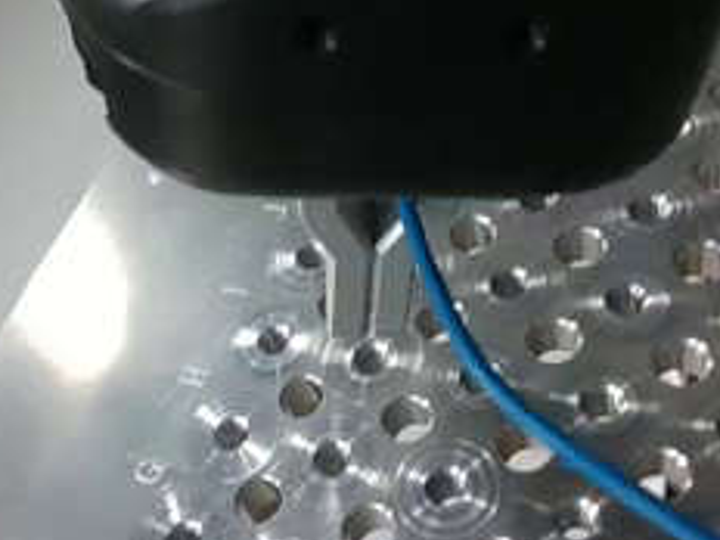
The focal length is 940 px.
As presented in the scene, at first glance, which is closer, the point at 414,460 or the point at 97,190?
the point at 414,460

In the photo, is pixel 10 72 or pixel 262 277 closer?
pixel 262 277

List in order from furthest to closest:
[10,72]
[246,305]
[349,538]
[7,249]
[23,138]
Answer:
[10,72]
[23,138]
[7,249]
[246,305]
[349,538]

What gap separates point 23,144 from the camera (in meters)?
1.330

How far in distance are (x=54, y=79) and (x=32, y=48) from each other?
0.103 meters

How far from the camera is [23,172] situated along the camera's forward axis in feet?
4.249

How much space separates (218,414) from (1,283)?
109.9cm

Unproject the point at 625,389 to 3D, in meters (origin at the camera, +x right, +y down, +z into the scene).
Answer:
(0.043, 0.019, 0.157)

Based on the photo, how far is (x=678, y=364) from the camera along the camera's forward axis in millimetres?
160

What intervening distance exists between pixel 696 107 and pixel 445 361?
0.234 feet

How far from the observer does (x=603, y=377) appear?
159 mm

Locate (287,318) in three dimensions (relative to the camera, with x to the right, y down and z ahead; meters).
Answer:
(-0.014, 0.009, 0.181)

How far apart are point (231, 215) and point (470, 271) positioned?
0.055 metres

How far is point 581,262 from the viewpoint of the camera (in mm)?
173

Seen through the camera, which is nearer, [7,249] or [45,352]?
[45,352]

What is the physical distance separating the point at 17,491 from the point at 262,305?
5.7 cm

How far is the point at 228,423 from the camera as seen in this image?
6.71 inches

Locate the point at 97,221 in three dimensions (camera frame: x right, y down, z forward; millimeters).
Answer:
(-59, -11, 208)

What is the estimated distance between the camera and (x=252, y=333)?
181mm

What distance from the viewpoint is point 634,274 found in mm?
168

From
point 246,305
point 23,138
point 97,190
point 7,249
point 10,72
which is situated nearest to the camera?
point 246,305

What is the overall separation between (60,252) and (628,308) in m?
0.119

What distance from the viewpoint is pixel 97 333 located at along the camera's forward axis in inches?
7.46
